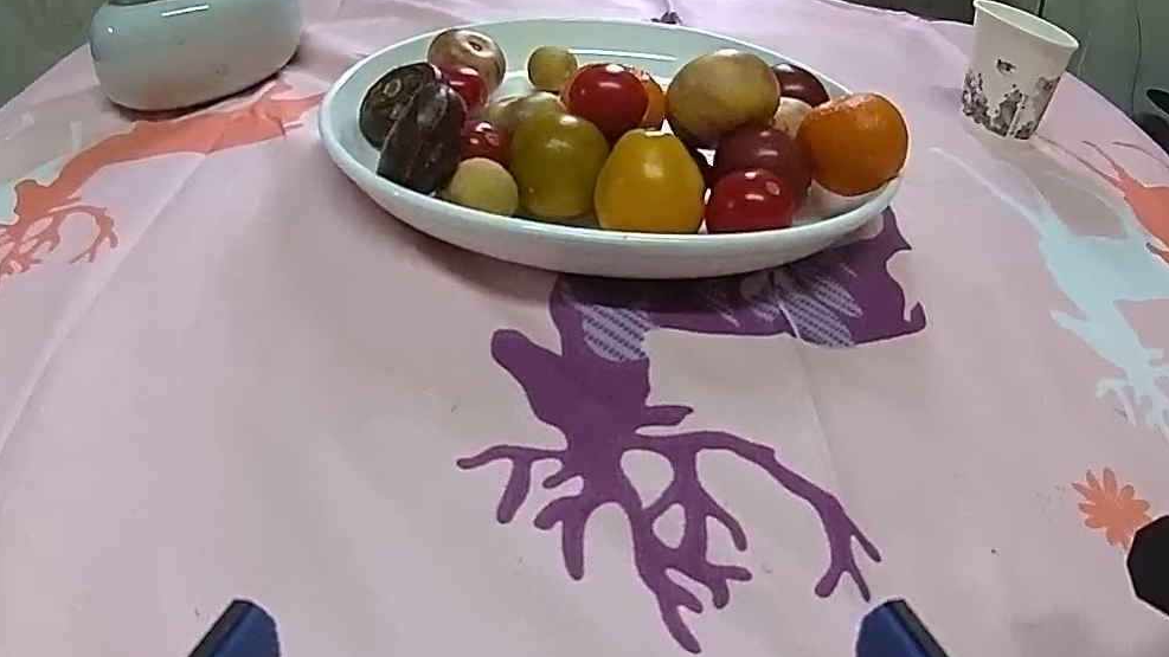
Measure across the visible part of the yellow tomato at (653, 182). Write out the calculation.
True span ~ 3.6 cm
Endpoints: (596, 182), (704, 182)
Span in the image = 704 - 596 = 108 px
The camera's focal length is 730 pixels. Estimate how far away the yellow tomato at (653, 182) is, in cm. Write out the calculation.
Depth = focal length * true span / span in the image = 730 * 3.6 / 108 = 24.3 cm
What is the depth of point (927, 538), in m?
0.18
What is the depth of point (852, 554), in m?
0.17
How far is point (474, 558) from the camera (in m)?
0.17
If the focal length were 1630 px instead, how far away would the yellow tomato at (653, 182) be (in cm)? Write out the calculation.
Depth = focal length * true span / span in the image = 1630 * 3.6 / 108 = 54.3 cm
